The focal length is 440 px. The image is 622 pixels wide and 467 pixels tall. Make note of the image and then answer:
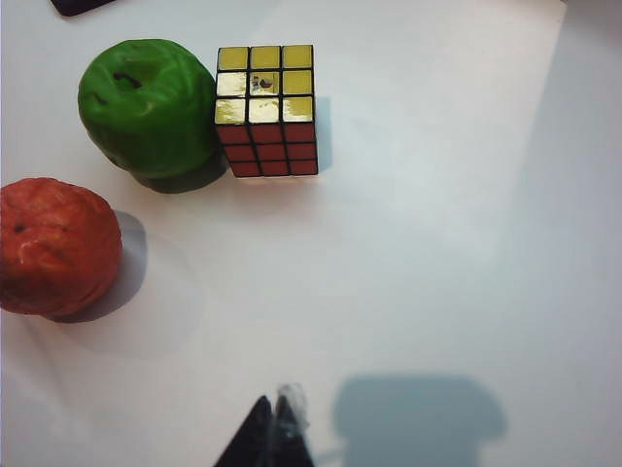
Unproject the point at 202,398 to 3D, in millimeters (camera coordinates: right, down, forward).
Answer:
(-63, 92, 246)

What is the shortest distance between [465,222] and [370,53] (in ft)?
0.493

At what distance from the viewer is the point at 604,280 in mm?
265

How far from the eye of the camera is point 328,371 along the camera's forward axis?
0.818ft

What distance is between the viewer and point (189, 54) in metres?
0.258

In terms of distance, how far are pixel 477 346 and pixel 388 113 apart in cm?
16.7

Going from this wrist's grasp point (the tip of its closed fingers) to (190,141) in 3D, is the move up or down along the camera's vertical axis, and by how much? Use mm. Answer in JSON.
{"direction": "up", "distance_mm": 89}

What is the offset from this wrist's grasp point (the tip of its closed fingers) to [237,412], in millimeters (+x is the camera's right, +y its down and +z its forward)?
(-34, 61, 147)

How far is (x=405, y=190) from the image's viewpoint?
0.292 meters

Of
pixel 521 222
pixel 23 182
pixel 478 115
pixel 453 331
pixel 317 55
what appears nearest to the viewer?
pixel 23 182

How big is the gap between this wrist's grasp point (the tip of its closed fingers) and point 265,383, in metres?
0.160

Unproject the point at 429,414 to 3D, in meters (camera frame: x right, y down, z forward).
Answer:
(0.061, 0.099, 0.240)

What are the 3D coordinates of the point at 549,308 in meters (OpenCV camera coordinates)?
(0.136, 0.045, 0.260)

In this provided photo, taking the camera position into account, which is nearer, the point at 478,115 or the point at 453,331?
the point at 453,331

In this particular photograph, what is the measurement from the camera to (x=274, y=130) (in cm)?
25.2

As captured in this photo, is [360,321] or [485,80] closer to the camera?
[360,321]

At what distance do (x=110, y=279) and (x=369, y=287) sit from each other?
0.488 ft

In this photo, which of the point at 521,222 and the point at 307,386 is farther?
the point at 521,222

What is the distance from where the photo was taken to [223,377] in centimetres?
25.0

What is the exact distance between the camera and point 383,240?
279 mm

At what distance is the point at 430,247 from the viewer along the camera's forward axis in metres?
0.276

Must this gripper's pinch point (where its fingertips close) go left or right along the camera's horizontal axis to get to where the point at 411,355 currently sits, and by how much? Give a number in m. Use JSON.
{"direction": "right", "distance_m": 0.063}

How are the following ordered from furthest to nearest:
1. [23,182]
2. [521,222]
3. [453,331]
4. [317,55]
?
1. [317,55]
2. [521,222]
3. [453,331]
4. [23,182]

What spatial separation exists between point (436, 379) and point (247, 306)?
0.116 m

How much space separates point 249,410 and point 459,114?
0.238 meters

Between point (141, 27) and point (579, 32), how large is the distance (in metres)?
0.340

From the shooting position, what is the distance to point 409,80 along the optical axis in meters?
0.326
